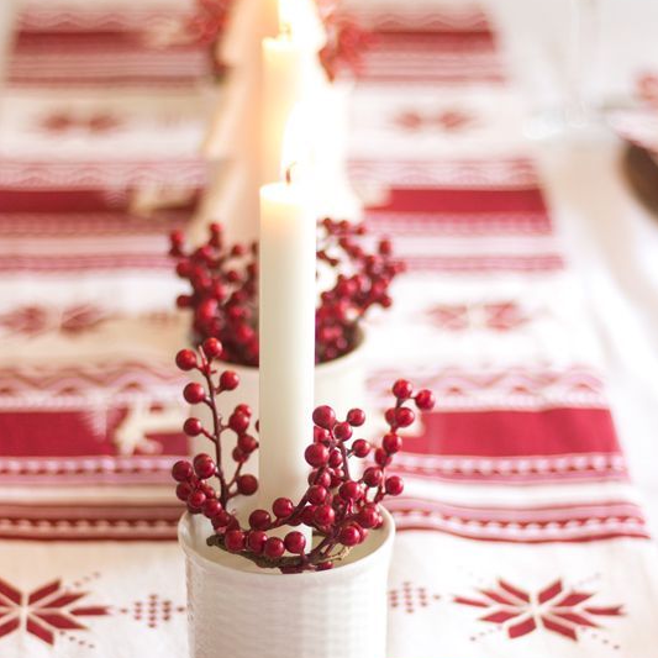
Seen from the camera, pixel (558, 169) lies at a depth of 153 cm.
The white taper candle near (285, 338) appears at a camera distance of 88 cm.
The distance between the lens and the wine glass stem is 167 cm.
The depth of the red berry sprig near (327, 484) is 88 cm.
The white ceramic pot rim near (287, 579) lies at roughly 88 cm from the camera.
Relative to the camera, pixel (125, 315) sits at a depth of 132 cm.
